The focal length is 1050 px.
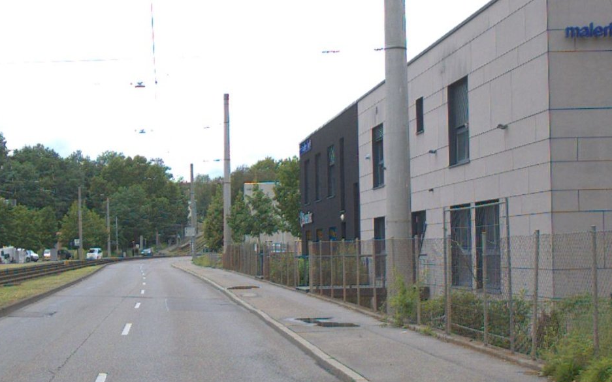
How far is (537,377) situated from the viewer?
12270 mm

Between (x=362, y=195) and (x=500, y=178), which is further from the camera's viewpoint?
(x=362, y=195)

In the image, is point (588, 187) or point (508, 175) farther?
point (508, 175)

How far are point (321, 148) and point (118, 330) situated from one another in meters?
35.7

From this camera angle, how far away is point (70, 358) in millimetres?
14865

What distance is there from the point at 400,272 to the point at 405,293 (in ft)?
2.64

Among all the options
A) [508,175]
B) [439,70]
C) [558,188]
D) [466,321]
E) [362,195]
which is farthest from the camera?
[362,195]

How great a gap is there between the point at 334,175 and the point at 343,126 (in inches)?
199

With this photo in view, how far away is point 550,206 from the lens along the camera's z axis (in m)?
24.4

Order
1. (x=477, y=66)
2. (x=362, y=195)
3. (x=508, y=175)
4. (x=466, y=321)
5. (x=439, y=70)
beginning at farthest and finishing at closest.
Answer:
(x=362, y=195) → (x=439, y=70) → (x=477, y=66) → (x=508, y=175) → (x=466, y=321)

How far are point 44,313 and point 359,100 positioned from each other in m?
22.8

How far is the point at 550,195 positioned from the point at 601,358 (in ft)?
43.1

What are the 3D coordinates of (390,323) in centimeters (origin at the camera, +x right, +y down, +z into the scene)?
(162, 243, 2049)

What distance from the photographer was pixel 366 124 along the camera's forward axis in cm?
4414

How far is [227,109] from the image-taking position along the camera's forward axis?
78.7 meters

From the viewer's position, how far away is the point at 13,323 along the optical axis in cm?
2188

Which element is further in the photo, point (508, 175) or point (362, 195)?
point (362, 195)

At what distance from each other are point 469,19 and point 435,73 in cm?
370

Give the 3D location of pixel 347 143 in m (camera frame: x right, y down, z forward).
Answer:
(1.83, -2.03, 48.16)

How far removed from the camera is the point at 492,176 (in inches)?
1114

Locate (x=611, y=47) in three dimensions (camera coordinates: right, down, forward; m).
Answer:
(6.58, -2.94, 23.96)

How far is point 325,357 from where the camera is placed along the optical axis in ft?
50.5

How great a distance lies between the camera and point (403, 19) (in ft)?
84.0
